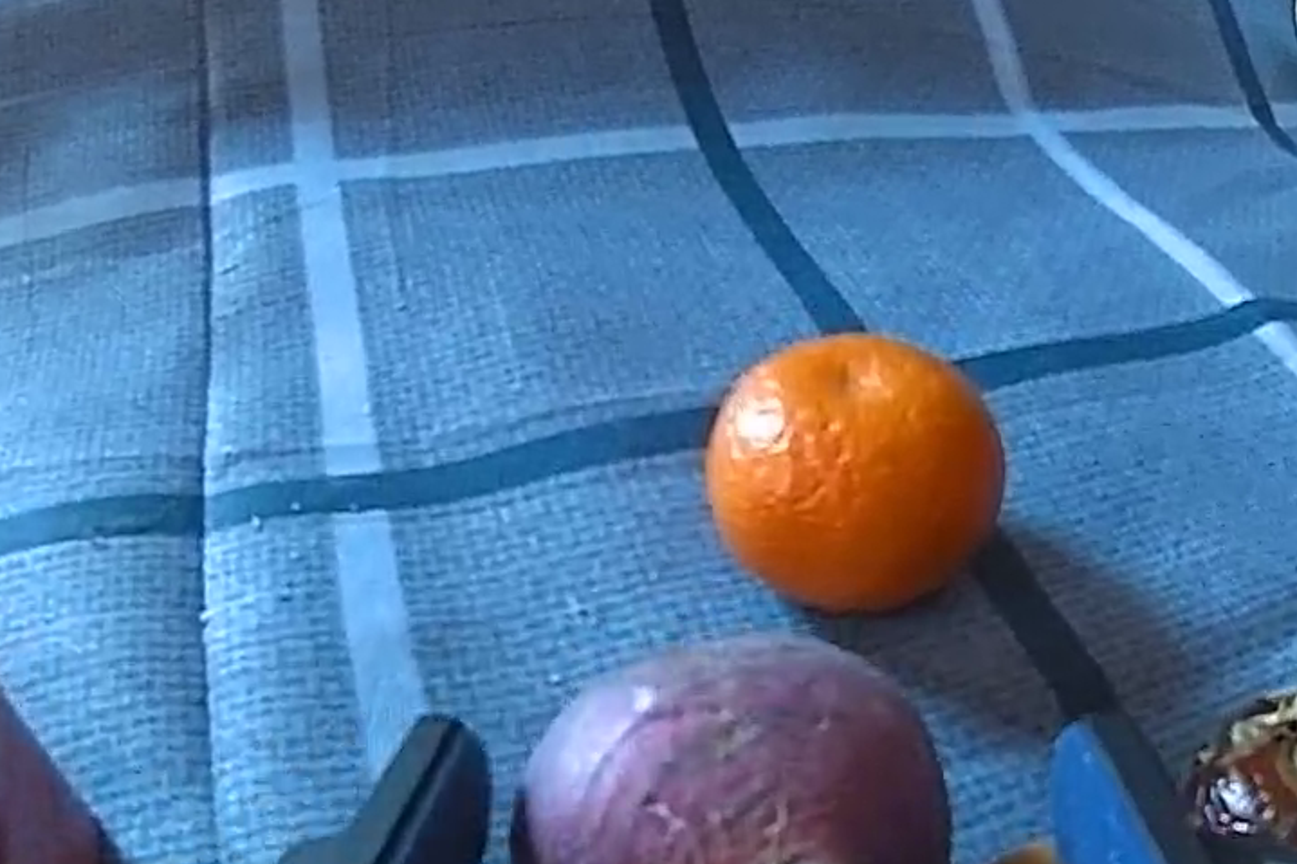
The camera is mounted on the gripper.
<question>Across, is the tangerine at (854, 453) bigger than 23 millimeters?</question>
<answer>yes</answer>
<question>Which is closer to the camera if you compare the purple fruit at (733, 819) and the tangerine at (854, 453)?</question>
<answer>the purple fruit</answer>
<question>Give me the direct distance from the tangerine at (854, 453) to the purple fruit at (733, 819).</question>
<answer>7.4 centimeters</answer>
